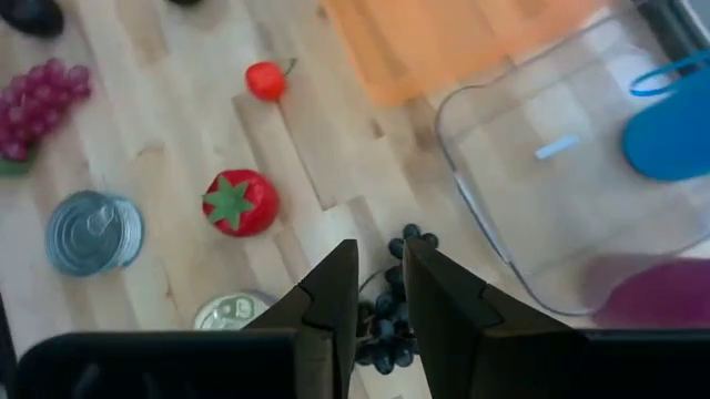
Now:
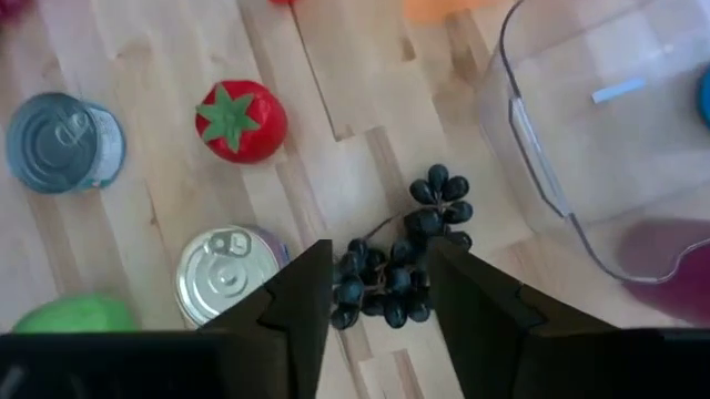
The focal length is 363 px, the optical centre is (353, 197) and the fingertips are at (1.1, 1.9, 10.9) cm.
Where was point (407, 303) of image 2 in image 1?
[392, 350]
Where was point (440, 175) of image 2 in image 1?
[413, 233]
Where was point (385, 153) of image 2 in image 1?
[365, 218]
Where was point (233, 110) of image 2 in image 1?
[233, 194]
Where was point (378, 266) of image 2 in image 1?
[367, 318]
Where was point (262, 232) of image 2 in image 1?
[263, 296]
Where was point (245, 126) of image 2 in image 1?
[243, 208]
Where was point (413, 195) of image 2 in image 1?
[391, 253]
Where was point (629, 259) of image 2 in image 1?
[587, 293]
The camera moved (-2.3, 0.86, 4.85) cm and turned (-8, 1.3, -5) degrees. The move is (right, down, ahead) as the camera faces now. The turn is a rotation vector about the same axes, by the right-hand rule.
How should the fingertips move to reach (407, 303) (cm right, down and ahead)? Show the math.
Same point in image 1: (392, 350)
Lens distortion: small
With the camera's turn undone = (392, 350) rotated by (8, -1.3, 5) degrees = (371, 295)
Shift in x = 371 - 407 = -36 px
Pixels from centre = 371 - 353 = 18 px
Depth = (focal length * move right - pixels from centre * move ahead) / shift = (363 * (-2.3) - 18 * 4.85) / (-36) = (-834.9 - 87.3) / (-36) = -922.2 / (-36) = 25.6 cm
Right of the camera = (x - centre x) * depth / focal length = (407 - 353) * 25.6 / 363 = 3.8 cm
Down from the camera = (y - centre y) * depth / focal length = (303 - 197) * 25.6 / 363 = 7.5 cm
Offset = (right, down, depth) - fingertips = (3.8, 7.5, 25.6) - (1.1, 1.9, 10.9) = (2.7, 5.6, 14.7) cm
Is that point where the fingertips would close? no
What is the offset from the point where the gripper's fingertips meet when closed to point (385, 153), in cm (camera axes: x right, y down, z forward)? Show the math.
Same point in image 1: (365, 218)
Lens distortion: small
With the camera's turn undone = (365, 218) rotated by (8, -1.3, 5) degrees = (357, 168)
Shift in x = 357 - 385 = -28 px
Pixels from centre = 357 - 353 = 4 px
Depth = (focal length * move right - pixels from centre * move ahead) / shift = (363 * (-2.3) - 4 * 4.85) / (-28) = (-834.9 - 19.4) / (-28) = -854.3 / (-28) = 30.5 cm
Right of the camera = (x - centre x) * depth / focal length = (385 - 353) * 30.5 / 363 = 2.7 cm
Down from the camera = (y - centre y) * depth / focal length = (153 - 197) * 30.5 / 363 = -3.7 cm
Offset = (right, down, depth) - fingertips = (2.7, -3.7, 30.5) - (1.1, 1.9, 10.9) = (1.6, -5.6, 19.6) cm
Is that point where the fingertips would close? no
